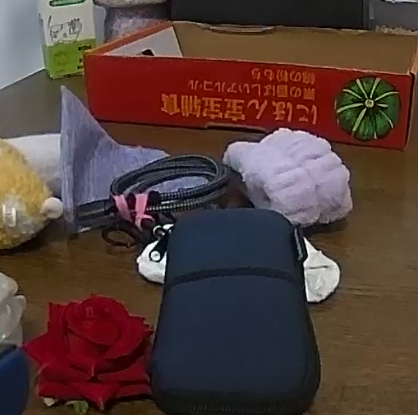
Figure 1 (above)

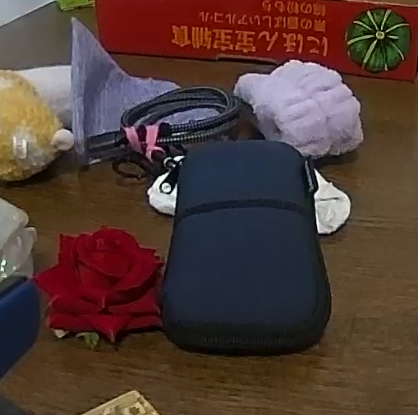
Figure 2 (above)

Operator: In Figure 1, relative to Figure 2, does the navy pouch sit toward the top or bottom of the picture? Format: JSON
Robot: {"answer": "bottom"}
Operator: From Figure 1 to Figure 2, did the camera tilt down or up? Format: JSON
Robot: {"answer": "down"}
